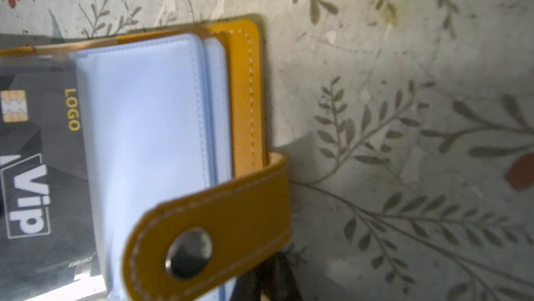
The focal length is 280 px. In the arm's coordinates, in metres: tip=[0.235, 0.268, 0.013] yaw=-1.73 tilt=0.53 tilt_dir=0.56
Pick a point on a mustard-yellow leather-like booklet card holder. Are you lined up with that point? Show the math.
Mustard-yellow leather-like booklet card holder: pixel (245, 92)
Going straight down, the gripper lands at: (268, 263)
Error right in the picture ≈ -0.005 m
Error up in the picture ≈ 0.057 m
Picture right, in the arm's axes = (cos(yaw), sin(yaw)) = (cos(-1.73), sin(-1.73)) = (-0.159, -0.987)
Picture up, in the arm's axes = (-sin(yaw), cos(yaw)) = (0.987, -0.159)
Move = error right × picture right + error up × picture up = -0.005 × (-0.159, -0.987) + 0.057 × (0.987, -0.159) = (0.057, -0.004) m
Goal = tip + move = (0.235, 0.268) + (0.057, -0.004) = (0.292, 0.264) m
Length of the move = √(0.057² + (-0.004)²) = 0.057 m
Lined up (within 0.02 m)? 0.057 ≥ 0.02, so no
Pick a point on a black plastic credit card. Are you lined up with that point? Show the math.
Black plastic credit card: pixel (27, 144)
Going straight down, the gripper lands at: (268, 263)
Error right in the picture ≈ -0.092 m
Error up in the picture ≈ 0.038 m
Picture right, in the arm's axes = (cos(yaw), sin(yaw)) = (cos(-1.73), sin(-1.73)) = (-0.159, -0.987)
Picture up, in the arm's axes = (-sin(yaw), cos(yaw)) = (0.987, -0.159)
Move = error right × picture right + error up × picture up = -0.092 × (-0.159, -0.987) + 0.038 × (0.987, -0.159) = (0.052, 0.085) m
Goal = tip + move = (0.235, 0.268) + (0.052, 0.085) = (0.287, 0.353) m
Length of the move = √(0.052² + 0.085²) = 0.100 m
Lined up (within 0.02 m)? 0.100 ≥ 0.02, so no
